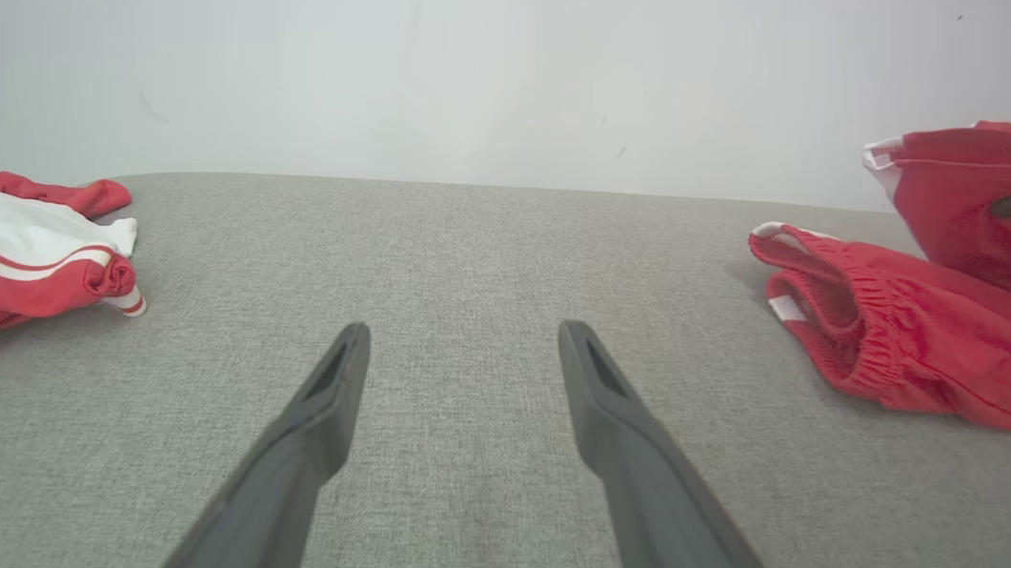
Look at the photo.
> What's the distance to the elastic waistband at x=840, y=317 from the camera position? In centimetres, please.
23.9 centimetres
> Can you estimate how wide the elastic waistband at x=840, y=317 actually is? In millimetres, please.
52 millimetres
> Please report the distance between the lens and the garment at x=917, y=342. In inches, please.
8.3 inches
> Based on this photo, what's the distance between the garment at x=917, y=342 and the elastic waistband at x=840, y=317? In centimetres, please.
3.4 centimetres
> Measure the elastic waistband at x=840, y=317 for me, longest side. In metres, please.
0.109 metres
